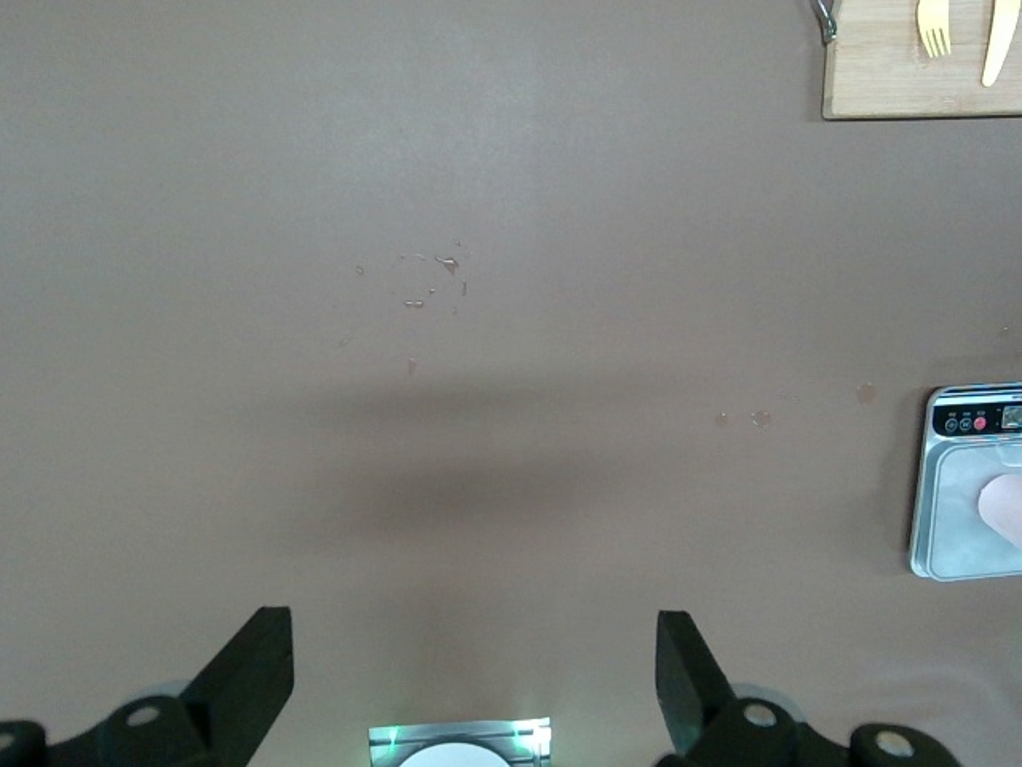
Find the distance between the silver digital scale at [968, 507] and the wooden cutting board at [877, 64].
about 16.7 inches
